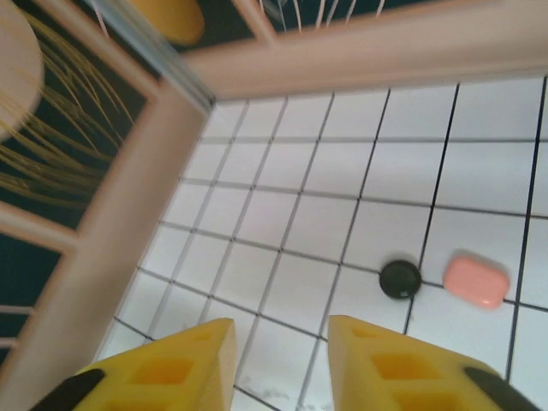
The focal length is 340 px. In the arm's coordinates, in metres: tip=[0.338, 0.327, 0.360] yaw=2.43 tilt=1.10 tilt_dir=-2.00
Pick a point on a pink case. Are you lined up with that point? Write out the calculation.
Pink case: at (473, 280)
Spot straight below the gripper: (442, 396)
Gap right in the image ~ 0.060 m
Gap up in the image ~ 0.105 m
Image right, in the arm's axes = (cos(yaw), sin(yaw)) = (cos(2.43), sin(2.43)) = (-0.757, 0.653)
Image up, in the arm's axes = (-sin(yaw), cos(yaw)) = (-0.653, -0.757)
Move = gap right * image right + gap up * image up = 0.060 * (-0.757, 0.653) + 0.105 * (-0.653, -0.757) = (-0.114, -0.040) m
Target = tip + move = (0.338, 0.327) + (-0.114, -0.040) = (0.224, 0.287) m
Distance to move = sqrt((-0.114)**2 + (-0.040)**2) = 0.121 m
Lined up (within 0.02 m)? 0.121 >= 0.02, so no
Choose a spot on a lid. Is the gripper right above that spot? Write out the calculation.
Lid: at (400, 280)
Spot straight below the gripper: (442, 396)
Gap right in the image ~ -0.013 m
Gap up in the image ~ 0.119 m
Image right, in the arm's axes = (cos(yaw), sin(yaw)) = (cos(2.43), sin(2.43)) = (-0.757, 0.653)
Image up, in the arm's axes = (-sin(yaw), cos(yaw)) = (-0.653, -0.757)
Move = gap right * image right + gap up * image up = -0.013 * (-0.757, 0.653) + 0.119 * (-0.653, -0.757) = (-0.068, -0.099) m
Target = tip + move = (0.338, 0.327) + (-0.068, -0.099) = (0.270, 0.228) m
Distance to move = sqrt((-0.068)**2 + (-0.099)**2) = 0.120 m
Lined up (within 0.02 m)? 0.120 >= 0.02, so no
